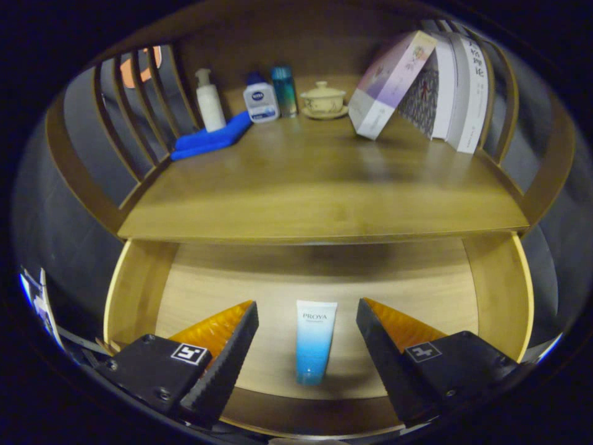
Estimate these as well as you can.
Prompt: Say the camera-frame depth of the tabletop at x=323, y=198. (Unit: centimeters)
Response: Somewhere near 16.6 centimeters.

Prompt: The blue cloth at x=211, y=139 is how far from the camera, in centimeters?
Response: About 28.9 centimeters.

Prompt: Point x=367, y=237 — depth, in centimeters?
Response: Looks like 13.6 centimeters.

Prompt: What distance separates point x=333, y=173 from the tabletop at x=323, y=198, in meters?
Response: roughly 0.039 meters

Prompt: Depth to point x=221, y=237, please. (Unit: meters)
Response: I'd say 0.159 meters.

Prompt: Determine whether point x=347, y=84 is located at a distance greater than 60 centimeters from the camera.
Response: no

